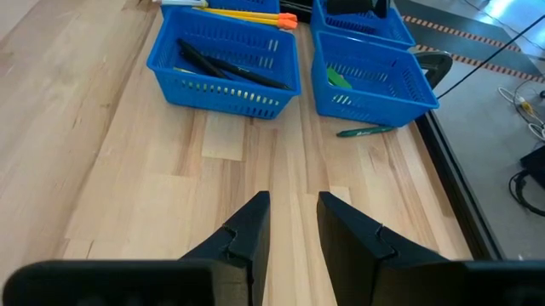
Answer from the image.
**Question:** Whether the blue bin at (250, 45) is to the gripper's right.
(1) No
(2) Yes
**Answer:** (1) No

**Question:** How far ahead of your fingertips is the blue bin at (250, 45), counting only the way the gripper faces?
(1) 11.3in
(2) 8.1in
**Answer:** (1) 11.3in

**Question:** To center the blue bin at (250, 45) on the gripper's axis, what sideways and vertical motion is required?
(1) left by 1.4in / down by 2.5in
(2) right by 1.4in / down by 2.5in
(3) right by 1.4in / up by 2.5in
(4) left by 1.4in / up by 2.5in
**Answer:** (4) left by 1.4in / up by 2.5in

